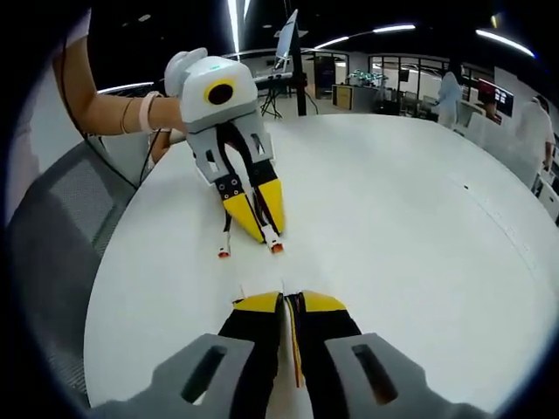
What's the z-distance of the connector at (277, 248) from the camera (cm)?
about 15.9cm

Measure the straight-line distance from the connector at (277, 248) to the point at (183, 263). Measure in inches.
about 3.6in

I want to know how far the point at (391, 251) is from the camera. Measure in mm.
about 143mm

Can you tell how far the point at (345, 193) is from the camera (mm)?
about 214mm

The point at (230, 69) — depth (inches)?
about 4.5in

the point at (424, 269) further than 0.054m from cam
yes

